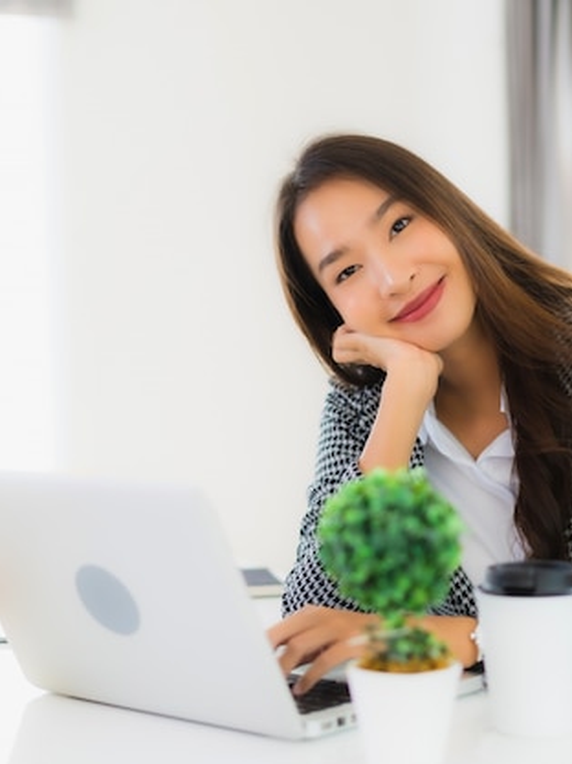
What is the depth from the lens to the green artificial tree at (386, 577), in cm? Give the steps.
Opposite edges: (388, 472), (388, 672)
Real size across the line of sight ≈ 11.0 cm
Size in pixels = 672 − 472 = 200 px
Focal length ≈ 1360 px
Depth = focal length × real size / size in pixels = 1360 × 11.0 / 200 = 74.8 cm
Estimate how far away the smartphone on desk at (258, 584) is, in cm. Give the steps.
Opposite edges: (244, 583), (282, 583)
Real size across the line of sight ≈ 4.9 cm
Size in pixels = 282 − 244 = 38 px
Depth = focal length × real size / size in pixels = 1360 × 4.9 / 38 = 175.4 cm
